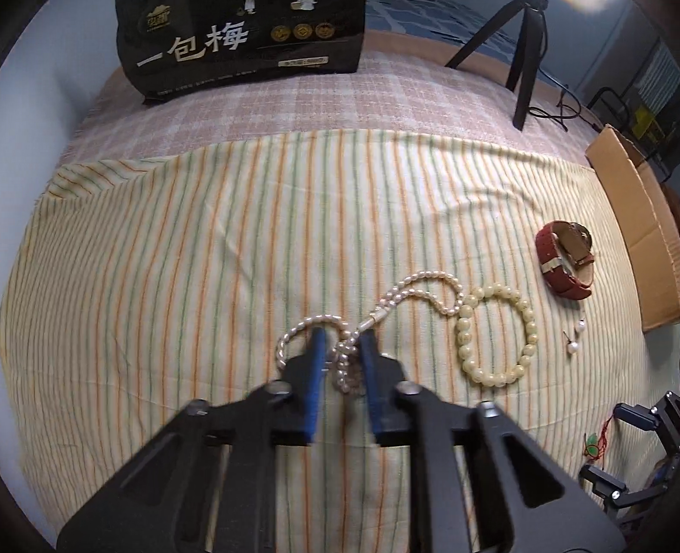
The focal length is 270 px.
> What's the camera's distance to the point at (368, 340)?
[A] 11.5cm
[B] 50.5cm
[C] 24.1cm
[A]
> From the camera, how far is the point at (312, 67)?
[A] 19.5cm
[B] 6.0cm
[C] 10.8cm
[A]
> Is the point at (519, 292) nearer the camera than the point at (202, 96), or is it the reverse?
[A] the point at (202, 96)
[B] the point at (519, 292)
[B]
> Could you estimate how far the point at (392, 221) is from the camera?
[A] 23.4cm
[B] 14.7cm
[B]
